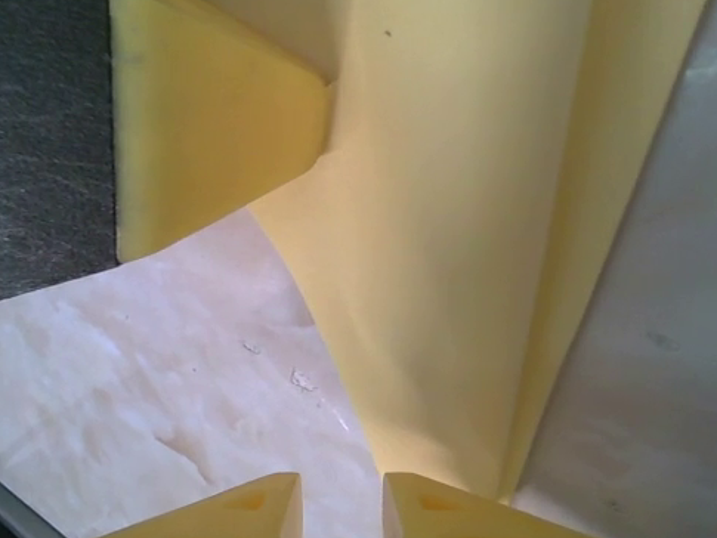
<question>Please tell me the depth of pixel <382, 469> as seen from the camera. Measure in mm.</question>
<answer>117</answer>
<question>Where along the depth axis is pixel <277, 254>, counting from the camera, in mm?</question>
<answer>118</answer>
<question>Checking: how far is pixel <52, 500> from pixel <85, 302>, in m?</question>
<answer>0.124</answer>
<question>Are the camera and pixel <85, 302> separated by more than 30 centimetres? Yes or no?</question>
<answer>no</answer>
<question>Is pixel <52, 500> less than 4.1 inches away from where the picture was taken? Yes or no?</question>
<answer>no</answer>
